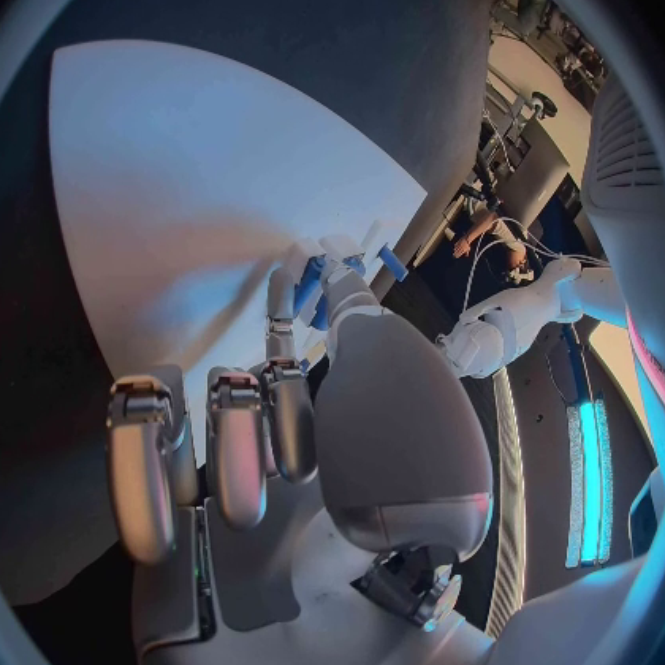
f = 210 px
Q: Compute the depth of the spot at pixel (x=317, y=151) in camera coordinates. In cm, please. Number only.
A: 9.3
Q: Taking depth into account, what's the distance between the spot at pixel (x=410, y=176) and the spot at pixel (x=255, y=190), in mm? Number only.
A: 194
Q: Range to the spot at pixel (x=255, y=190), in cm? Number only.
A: 8.1
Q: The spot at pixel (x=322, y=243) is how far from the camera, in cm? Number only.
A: 15.1
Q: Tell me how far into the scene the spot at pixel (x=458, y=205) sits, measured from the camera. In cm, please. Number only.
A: 131.5
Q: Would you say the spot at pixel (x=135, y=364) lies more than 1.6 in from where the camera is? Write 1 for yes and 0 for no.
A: 1
